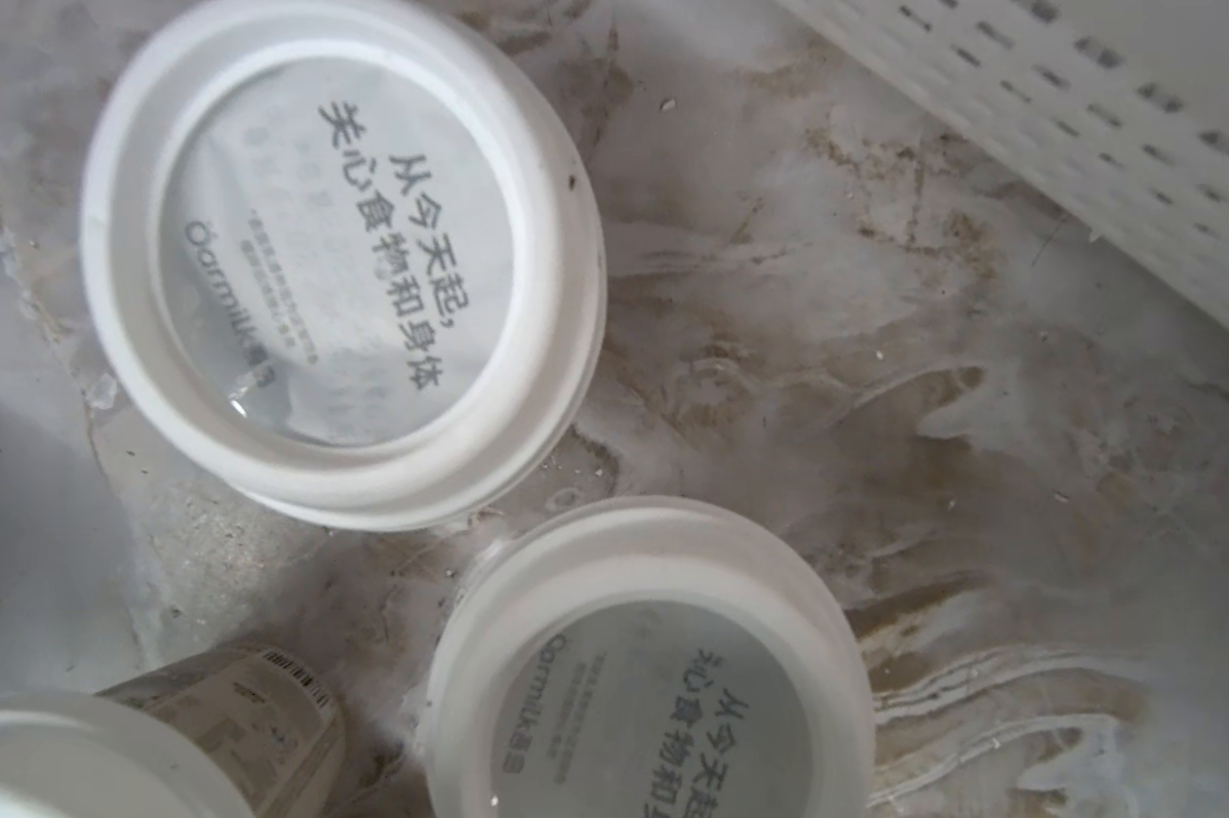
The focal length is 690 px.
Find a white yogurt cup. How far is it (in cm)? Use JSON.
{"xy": [346, 232], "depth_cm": 10.1}
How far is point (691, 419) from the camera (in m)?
0.17
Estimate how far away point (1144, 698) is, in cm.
18.4
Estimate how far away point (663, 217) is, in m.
0.17
